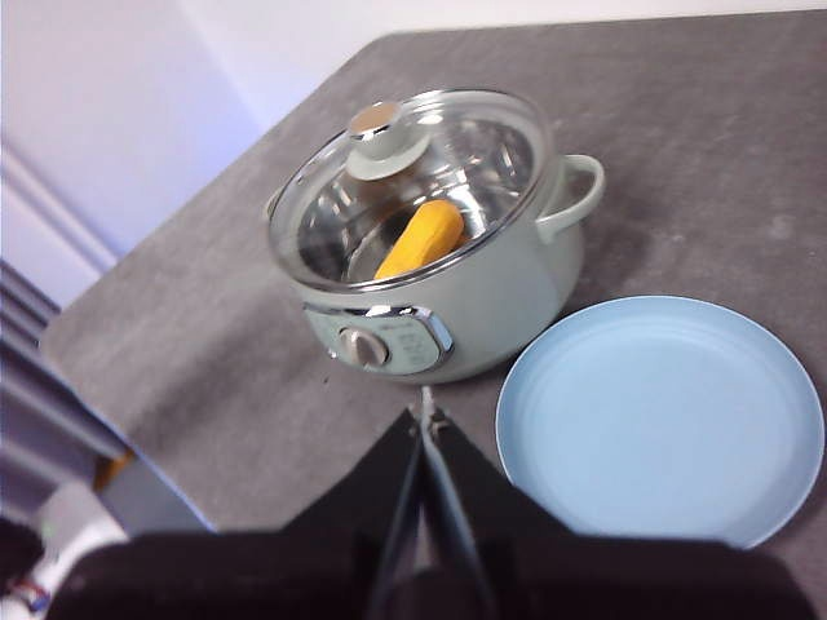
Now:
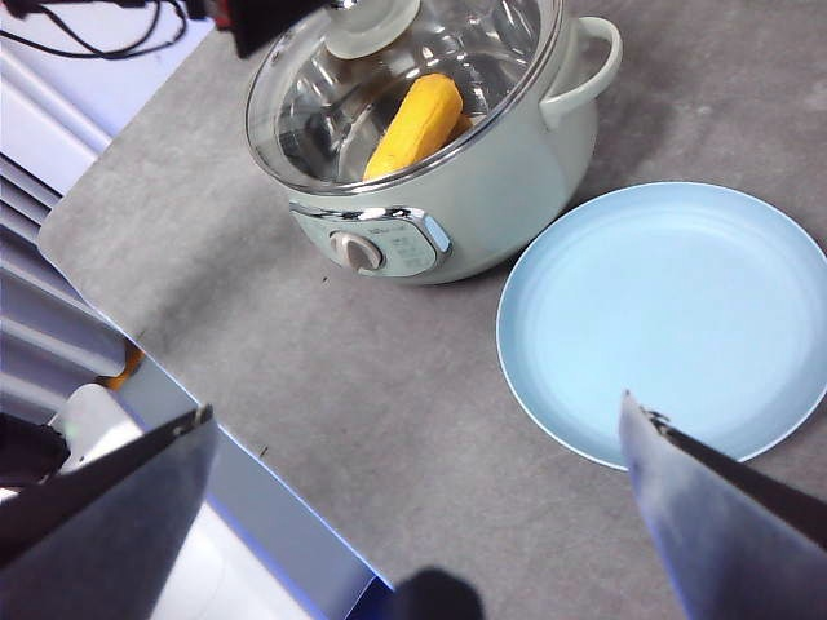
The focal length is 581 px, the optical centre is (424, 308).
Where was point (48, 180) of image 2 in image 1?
[49, 293]
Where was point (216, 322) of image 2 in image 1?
[213, 422]
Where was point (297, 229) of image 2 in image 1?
[304, 332]
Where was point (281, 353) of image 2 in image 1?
[277, 452]
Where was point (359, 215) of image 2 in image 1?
[368, 311]
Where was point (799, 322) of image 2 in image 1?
[781, 422]
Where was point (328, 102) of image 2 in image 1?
[345, 217]
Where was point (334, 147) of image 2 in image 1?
[345, 255]
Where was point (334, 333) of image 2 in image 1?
[332, 433]
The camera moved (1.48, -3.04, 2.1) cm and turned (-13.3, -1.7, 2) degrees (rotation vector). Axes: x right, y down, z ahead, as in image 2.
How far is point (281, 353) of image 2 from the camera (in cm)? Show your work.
Match in image 1: (277, 452)
Lens distortion: small
Without the rotation = (277, 452) rotated by (13.3, 1.7, -2) degrees = (302, 318)
Shift in y = 318 - 353 = -35 px
Pixels from centre = 318 - 308 = 10 px
Depth = (focal length · move down - pixels from centre · move ahead) / shift = (581 · (-3.04) - 10 · 2.1) / (-35) = (-1766.24 - 21) / (-35) = -1787.24 / (-35) = 51.1 cm
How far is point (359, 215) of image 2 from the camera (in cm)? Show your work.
Match in image 1: (368, 311)
Lens distortion: small
Without the rotation = (368, 311) rotated by (13.3, 1.7, -2) degrees = (382, 176)
Shift in y = 176 - 215 = -39 px
Pixels from centre = 176 - 308 = -132 px
Depth = (focal length · move down - pixels from centre · move ahead) / shift = (581 · (-3.04) - (-132) · 2.1) / (-39) = (-1766.24 - (-277.2)) / (-39) = -1489.04 / (-39) = 38.2 cm
